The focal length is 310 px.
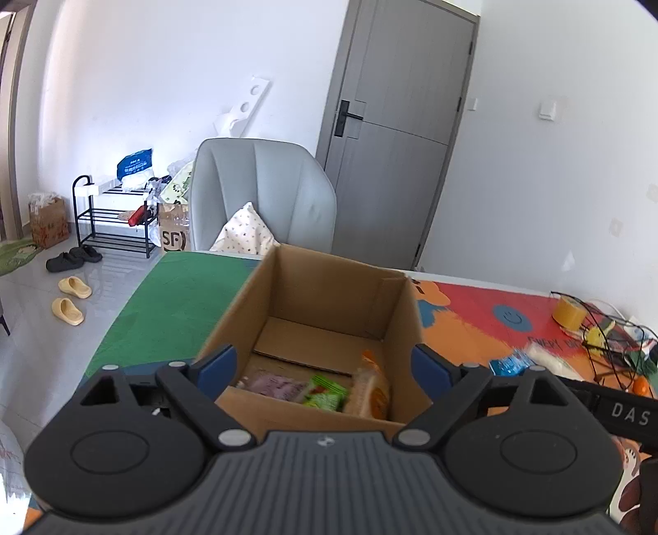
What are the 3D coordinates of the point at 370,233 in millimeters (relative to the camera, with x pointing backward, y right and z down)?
(-2103, 320, -295)

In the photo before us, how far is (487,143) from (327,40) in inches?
44.14

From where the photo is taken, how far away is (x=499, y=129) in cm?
132.7

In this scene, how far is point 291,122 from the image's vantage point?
66.12 inches

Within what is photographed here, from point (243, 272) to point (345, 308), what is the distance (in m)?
0.20

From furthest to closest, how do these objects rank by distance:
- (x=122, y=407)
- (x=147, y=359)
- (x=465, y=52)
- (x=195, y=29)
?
(x=465, y=52) → (x=195, y=29) → (x=147, y=359) → (x=122, y=407)

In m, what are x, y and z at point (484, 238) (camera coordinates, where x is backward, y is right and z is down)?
(-1.461, 0.845, -0.194)

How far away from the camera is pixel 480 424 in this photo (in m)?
0.06

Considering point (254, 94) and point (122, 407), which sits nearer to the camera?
point (122, 407)

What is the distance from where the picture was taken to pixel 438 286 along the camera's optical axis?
57.1 centimetres

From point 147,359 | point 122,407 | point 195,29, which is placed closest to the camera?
point 122,407

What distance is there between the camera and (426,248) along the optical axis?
210.4cm

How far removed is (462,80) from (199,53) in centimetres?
169.7

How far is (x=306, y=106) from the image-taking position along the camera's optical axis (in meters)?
1.64

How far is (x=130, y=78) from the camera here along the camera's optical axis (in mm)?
1385

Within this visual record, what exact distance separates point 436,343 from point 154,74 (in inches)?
82.73

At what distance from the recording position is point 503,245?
129.6 centimetres

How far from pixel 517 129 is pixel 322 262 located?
4.798 feet

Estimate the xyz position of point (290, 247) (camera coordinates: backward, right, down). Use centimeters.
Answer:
(-33.7, -3.8, -3.1)

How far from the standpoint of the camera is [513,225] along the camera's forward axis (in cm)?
122.9

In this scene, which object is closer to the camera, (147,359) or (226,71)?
(147,359)

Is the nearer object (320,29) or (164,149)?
(320,29)

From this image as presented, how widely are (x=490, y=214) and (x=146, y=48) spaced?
7.573 ft
